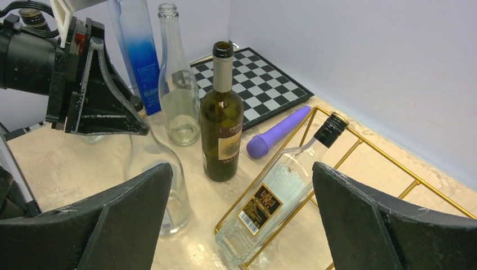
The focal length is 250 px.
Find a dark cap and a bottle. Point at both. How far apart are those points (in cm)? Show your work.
Dark cap: at (223, 52), depth ~ 31.8 cm
Bottle: at (223, 103), depth ~ 37.5 cm
Offset across the image ~ 6.0 cm
Depth offset = 37.5 - 31.8 = 5.7 cm
Total distance = sqrt(offset across the image**2 + depth offset**2) = sqrt(6.0**2 + 5.7**2) = 8.3 cm
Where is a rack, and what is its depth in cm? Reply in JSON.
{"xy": [419, 181], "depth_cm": 30.3}
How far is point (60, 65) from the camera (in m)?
0.209
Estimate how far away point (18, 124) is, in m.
0.598
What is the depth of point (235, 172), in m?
0.527
